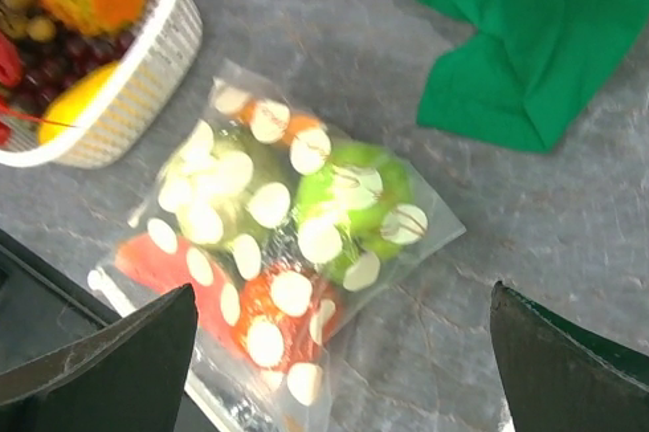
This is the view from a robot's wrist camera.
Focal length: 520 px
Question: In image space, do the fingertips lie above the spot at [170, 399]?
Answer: Yes

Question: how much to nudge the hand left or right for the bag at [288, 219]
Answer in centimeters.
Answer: 3.4 centimeters to the left

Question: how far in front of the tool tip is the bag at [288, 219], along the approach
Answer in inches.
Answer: About 5.1 inches

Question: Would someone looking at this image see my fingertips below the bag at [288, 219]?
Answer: Yes

